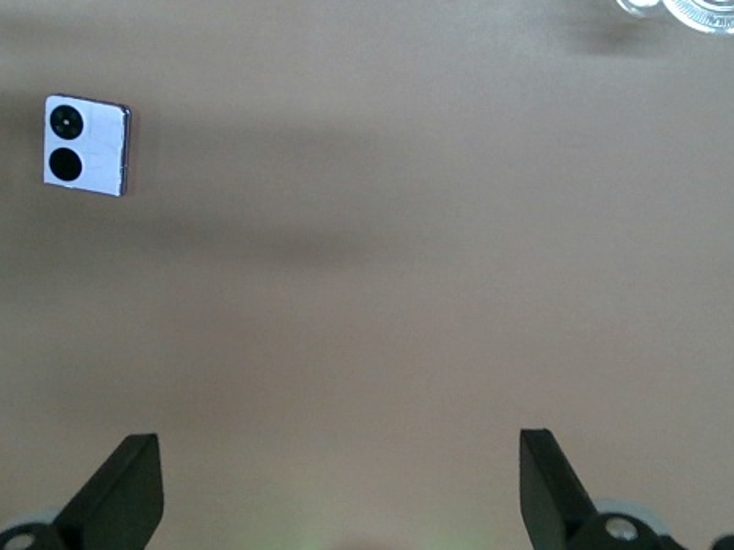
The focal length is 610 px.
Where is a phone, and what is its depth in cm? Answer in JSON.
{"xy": [87, 146], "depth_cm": 55.8}
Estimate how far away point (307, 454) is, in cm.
64.5
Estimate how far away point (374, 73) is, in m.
0.540
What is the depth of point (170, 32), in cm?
54.2
